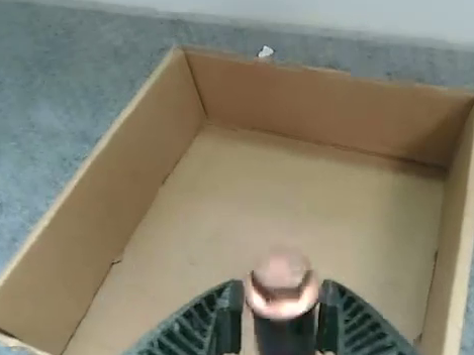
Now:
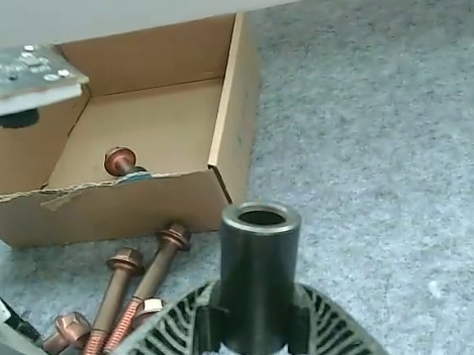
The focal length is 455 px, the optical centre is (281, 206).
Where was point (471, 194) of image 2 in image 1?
out of view
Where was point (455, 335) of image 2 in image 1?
out of view
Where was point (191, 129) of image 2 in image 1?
[343, 242]
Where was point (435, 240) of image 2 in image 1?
out of view
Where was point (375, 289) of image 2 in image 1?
out of view
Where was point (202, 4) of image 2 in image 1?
[390, 19]
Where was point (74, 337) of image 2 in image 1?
out of view
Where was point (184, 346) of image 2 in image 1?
on the gripper
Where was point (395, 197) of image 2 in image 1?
out of view
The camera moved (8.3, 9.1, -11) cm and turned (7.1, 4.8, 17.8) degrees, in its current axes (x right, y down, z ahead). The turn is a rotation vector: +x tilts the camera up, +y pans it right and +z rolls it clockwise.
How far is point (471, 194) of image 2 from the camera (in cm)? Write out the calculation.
Same point in image 1: out of view, so can't triangulate
Depth by eye ≈ 24.0 cm
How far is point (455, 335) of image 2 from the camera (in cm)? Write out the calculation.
Same point in image 1: out of view, so can't triangulate
Depth by eye ≈ 19.5 cm
